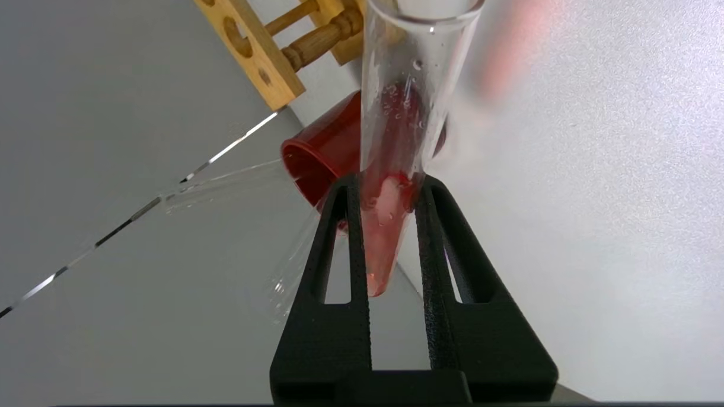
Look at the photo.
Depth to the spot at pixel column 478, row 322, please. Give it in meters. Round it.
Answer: ~0.08 m.
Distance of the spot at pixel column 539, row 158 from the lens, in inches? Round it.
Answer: ~9 in.
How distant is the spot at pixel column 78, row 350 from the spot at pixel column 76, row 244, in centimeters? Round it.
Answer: ~10 cm.
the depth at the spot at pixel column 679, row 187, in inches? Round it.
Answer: ~7 in.
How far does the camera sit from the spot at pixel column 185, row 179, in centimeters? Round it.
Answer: ~38 cm.
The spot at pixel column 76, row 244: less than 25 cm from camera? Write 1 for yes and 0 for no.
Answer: 0
